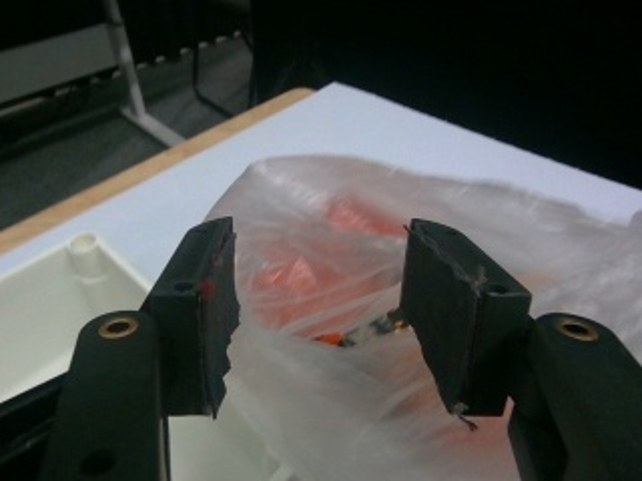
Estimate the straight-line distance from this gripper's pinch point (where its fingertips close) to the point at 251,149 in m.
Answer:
0.392

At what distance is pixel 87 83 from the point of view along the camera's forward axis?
1.875 meters

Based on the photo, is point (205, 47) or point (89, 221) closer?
point (89, 221)

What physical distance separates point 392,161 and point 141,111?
1.520m

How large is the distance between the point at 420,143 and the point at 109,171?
132.1 cm

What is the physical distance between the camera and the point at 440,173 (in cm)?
46.0

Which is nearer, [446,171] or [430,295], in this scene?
[430,295]

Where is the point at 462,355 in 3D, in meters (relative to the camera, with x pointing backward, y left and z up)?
(-0.080, -0.025, -0.021)

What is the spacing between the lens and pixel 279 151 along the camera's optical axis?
1.572ft

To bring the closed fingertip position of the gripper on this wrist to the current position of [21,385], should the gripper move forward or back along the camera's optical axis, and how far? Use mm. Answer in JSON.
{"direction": "forward", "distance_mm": 149}

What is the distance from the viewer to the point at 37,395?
6.1 cm

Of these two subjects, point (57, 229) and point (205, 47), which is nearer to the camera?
point (57, 229)

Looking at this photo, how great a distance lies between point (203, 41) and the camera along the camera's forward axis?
2355 millimetres

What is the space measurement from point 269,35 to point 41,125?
3.411 ft

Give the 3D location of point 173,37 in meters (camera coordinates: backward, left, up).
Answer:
(-2.204, 0.770, 1.063)

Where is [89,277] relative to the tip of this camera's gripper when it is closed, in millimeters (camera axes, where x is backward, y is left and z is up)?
(-148, 145, -16)

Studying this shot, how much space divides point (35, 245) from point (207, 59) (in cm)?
215.1

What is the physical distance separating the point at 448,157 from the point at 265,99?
3.932 ft

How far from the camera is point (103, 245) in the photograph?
253mm

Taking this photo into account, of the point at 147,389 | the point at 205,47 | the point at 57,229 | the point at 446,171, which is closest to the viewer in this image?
the point at 147,389

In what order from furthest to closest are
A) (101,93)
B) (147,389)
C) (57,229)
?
(101,93) → (57,229) → (147,389)

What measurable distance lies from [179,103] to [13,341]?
5.965 ft

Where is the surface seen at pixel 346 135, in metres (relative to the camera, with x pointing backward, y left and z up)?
(-0.508, -0.028, 0.122)

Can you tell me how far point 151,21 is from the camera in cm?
207.1

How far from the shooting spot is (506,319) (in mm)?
76

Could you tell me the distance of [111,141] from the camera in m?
1.635

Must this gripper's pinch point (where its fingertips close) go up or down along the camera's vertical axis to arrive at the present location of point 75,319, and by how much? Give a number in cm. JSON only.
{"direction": "down", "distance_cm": 4.5}
